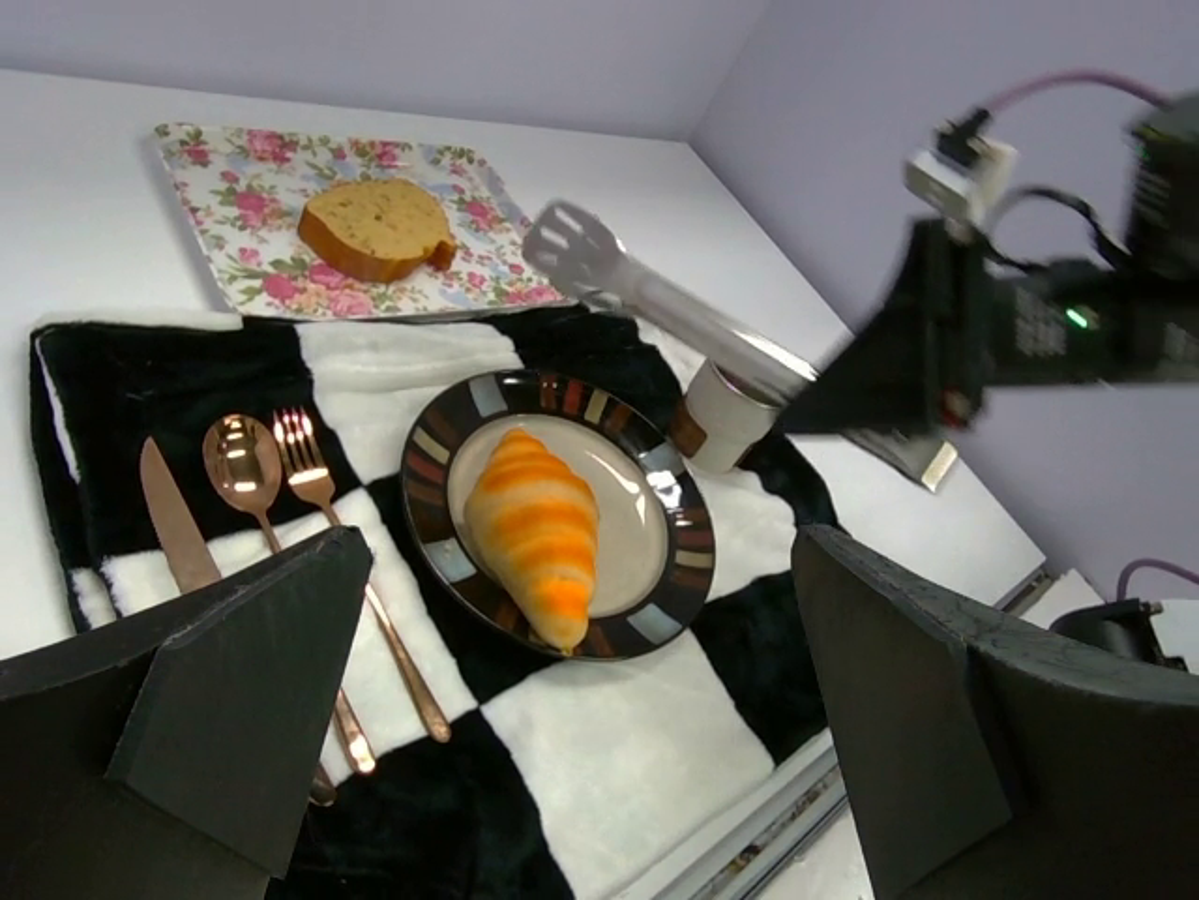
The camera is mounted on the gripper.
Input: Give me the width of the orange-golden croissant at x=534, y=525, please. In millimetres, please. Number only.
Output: 105
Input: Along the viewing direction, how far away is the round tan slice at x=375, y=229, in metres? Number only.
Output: 0.564
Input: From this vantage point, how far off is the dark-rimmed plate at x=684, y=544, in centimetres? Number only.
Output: 51.2
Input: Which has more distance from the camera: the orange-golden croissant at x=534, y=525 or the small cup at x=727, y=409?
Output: small cup
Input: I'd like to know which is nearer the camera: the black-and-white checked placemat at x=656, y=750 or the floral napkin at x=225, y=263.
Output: black-and-white checked placemat
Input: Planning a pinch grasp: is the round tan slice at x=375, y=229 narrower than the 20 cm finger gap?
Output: Yep.
